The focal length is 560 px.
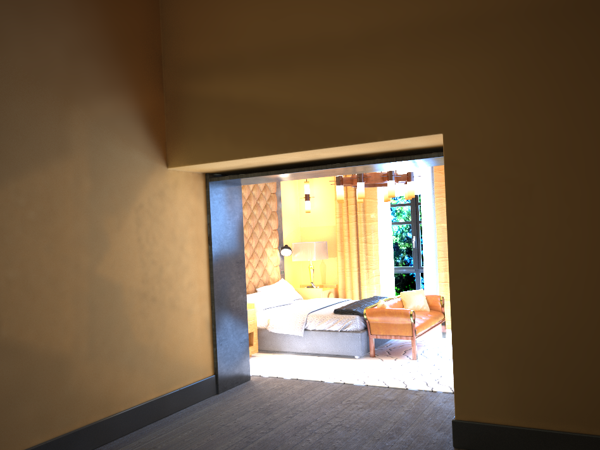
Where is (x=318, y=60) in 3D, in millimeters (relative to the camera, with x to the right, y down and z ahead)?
(140, -1274, 4391)

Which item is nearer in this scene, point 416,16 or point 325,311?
point 416,16

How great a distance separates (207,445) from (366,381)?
2.07 meters

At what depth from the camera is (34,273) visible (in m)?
3.83

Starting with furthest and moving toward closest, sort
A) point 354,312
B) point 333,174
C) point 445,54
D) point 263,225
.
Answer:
point 263,225 → point 354,312 → point 333,174 → point 445,54

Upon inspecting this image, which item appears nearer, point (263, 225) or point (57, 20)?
point (57, 20)

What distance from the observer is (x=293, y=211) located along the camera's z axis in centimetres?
974

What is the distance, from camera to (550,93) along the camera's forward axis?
3.62m

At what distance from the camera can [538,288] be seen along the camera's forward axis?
12.0ft

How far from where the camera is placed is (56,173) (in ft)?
13.2

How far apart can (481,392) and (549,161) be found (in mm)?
1608

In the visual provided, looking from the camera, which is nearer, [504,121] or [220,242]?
[504,121]

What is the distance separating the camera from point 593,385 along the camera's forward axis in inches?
138

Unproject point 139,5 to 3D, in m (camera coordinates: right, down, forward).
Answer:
(-1.39, -1.89, 4.90)

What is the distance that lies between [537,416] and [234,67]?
138 inches

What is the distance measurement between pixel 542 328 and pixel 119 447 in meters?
3.15

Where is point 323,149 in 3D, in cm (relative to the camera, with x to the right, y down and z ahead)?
(18, -59, 441)

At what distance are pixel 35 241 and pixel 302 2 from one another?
268cm

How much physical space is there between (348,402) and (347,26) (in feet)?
10.5

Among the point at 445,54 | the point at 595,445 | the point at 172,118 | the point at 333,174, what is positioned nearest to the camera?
the point at 595,445

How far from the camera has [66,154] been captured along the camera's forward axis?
4120mm

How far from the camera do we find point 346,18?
428 centimetres

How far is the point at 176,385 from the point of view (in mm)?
5041
